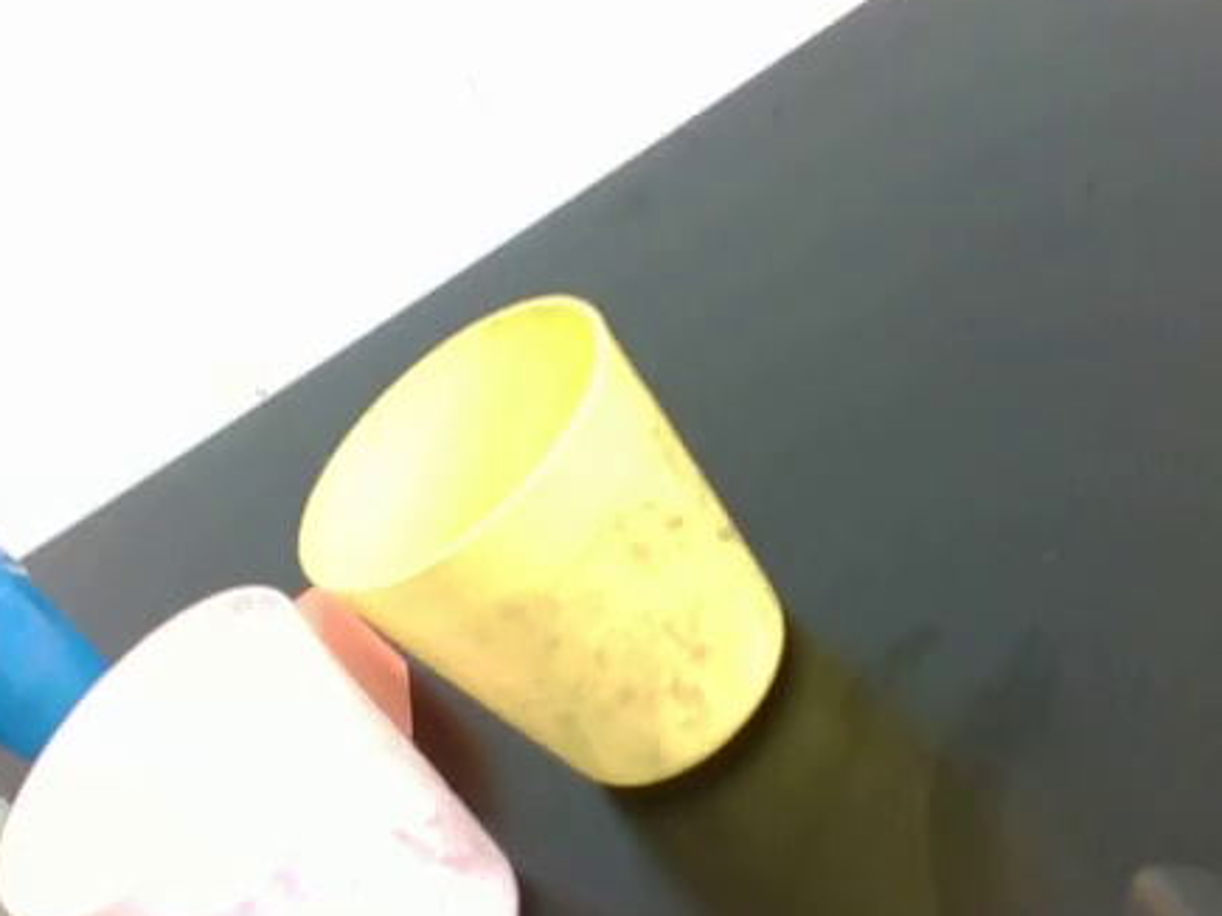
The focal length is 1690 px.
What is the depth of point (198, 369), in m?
0.61
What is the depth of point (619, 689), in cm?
32.2
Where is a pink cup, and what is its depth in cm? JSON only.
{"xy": [228, 833], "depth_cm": 28.6}
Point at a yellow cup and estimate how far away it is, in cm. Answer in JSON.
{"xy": [509, 512], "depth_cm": 29.1}
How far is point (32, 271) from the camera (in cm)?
58.8
